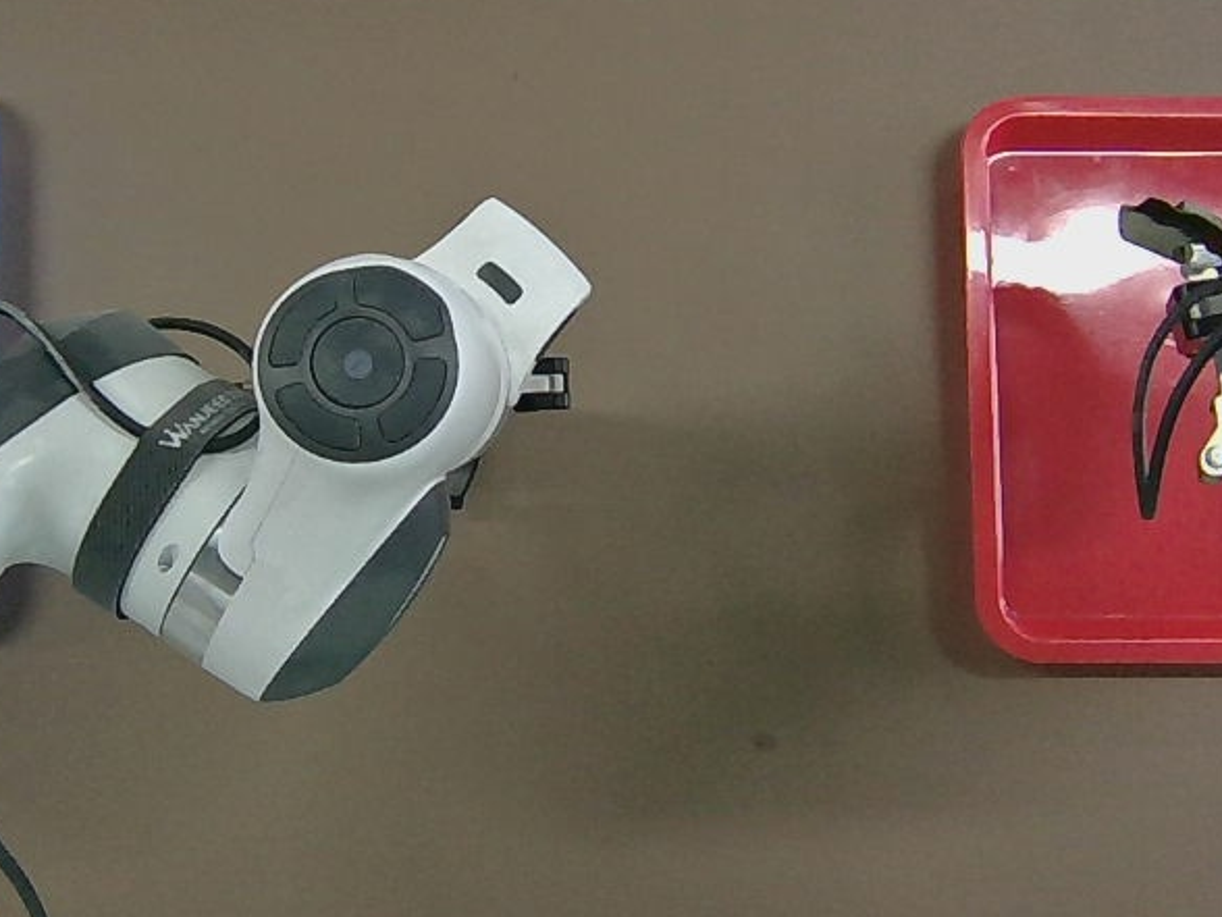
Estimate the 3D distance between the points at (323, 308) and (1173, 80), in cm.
63.7
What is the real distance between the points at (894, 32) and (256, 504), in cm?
56.7
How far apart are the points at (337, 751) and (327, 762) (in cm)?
0.8
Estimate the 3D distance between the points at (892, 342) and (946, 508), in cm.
10.4
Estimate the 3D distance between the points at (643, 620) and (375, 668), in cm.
16.1
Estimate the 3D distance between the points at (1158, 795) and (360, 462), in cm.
59.8
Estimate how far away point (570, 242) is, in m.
0.875
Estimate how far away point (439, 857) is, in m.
0.829
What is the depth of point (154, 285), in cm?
87.2
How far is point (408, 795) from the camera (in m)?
0.835
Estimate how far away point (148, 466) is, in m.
0.517
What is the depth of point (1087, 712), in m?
0.839
